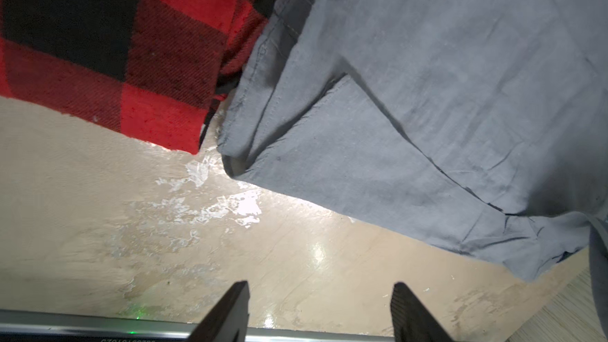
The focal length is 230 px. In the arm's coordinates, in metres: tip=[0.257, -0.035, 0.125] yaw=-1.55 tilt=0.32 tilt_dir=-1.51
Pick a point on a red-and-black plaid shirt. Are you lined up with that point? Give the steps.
Red-and-black plaid shirt: at (107, 52)
Where the gripper would land: (276, 177)
Gap right in the picture ≈ -0.070 m
Gap up in the picture ≈ 0.082 m
Picture right, in the arm's axes = (cos(yaw), sin(yaw)) = (cos(-1.55), sin(-1.55)) = (0.021, -1.000)
Picture up, in the arm's axes = (-sin(yaw), cos(yaw)) = (1.000, 0.021)
Move = gap right × picture right + gap up × picture up = -0.070 × (0.021, -1.000) + 0.082 × (1.000, 0.021) = (0.081, 0.072) m
Goal = tip + move = (0.257, -0.035) + (0.081, 0.072) = (0.338, 0.037) m
Length of the move = √(0.081² + 0.072²) = 0.108 m
Lined up (within 0.02 m)? 0.108 ≥ 0.02, so no
